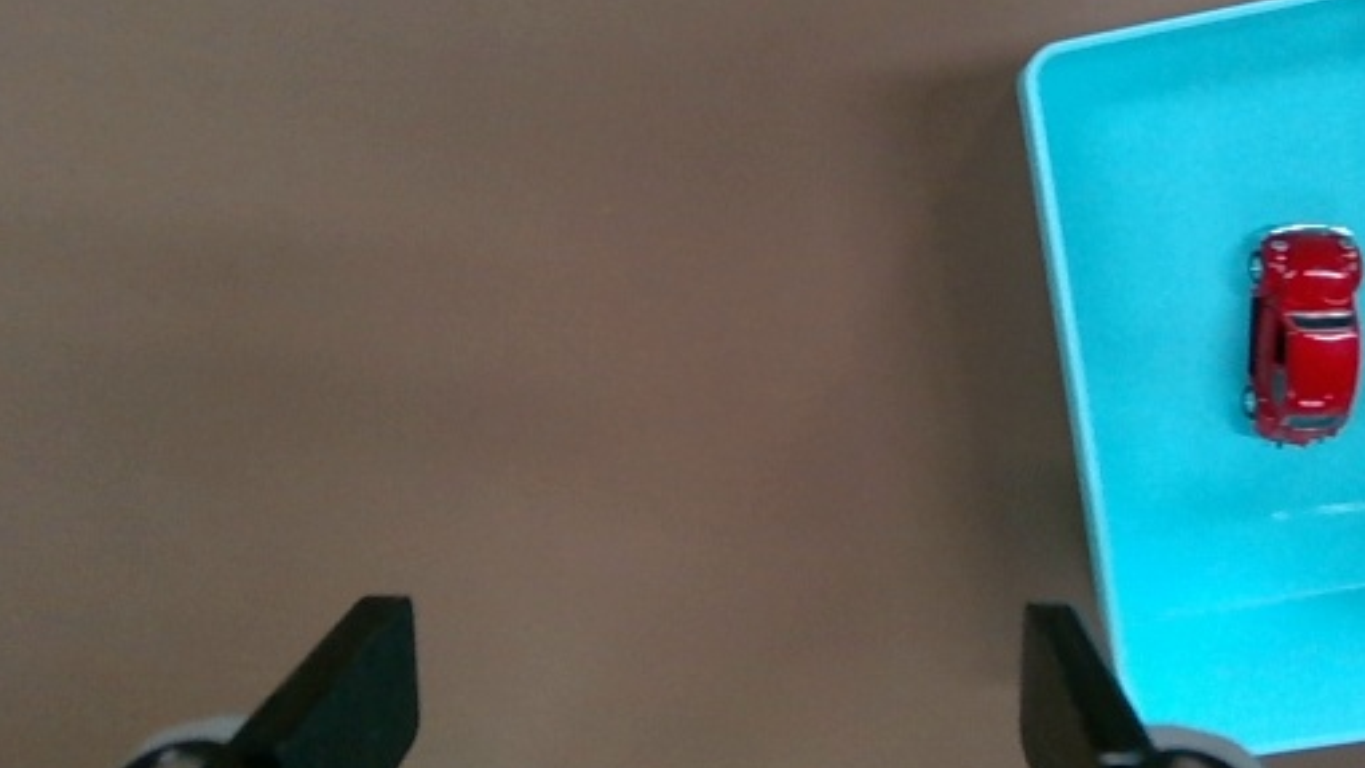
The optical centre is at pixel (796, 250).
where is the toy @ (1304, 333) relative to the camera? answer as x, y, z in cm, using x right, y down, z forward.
(23.4, 3.8, 47.3)
